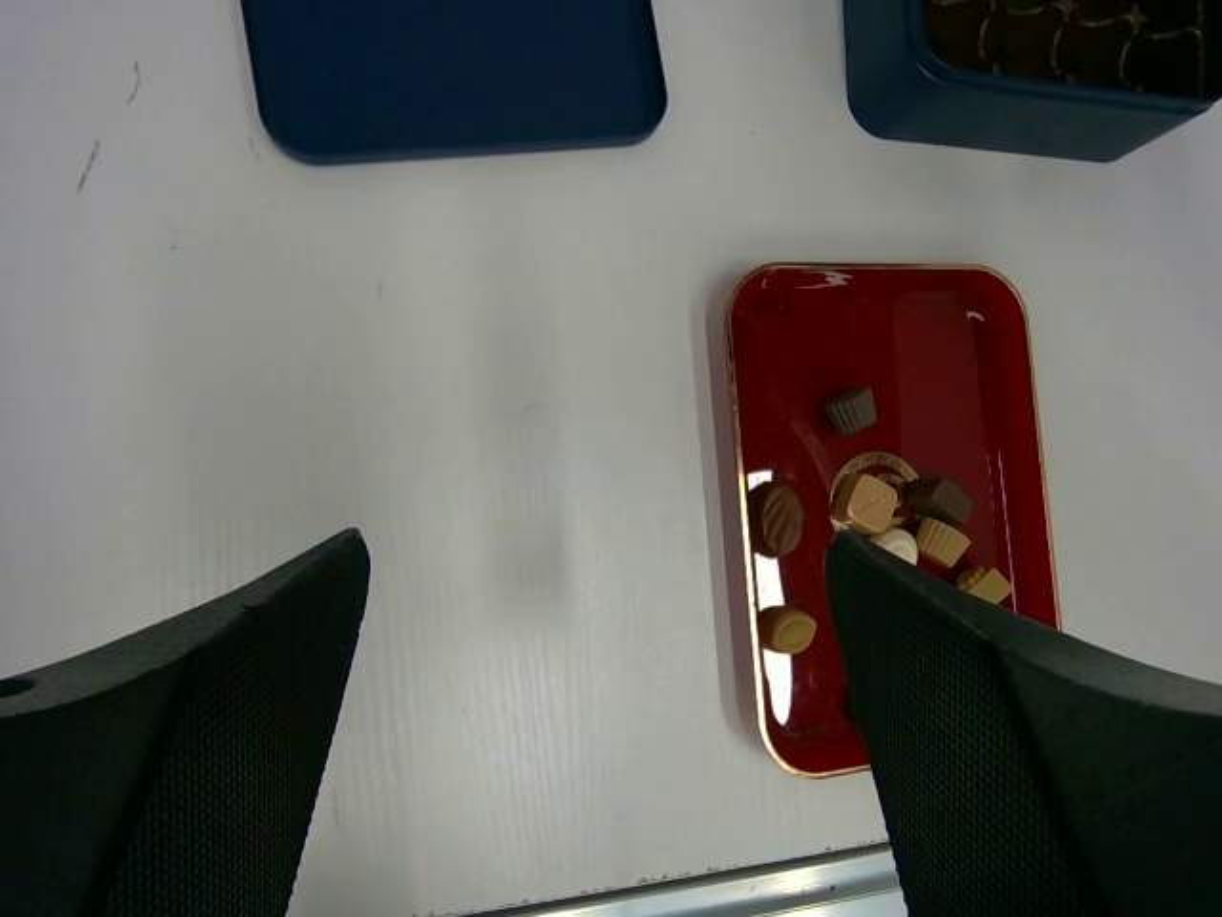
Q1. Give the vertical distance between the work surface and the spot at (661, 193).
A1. 0.0 cm

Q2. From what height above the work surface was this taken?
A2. 33.9 cm

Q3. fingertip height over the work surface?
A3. 19.2 cm

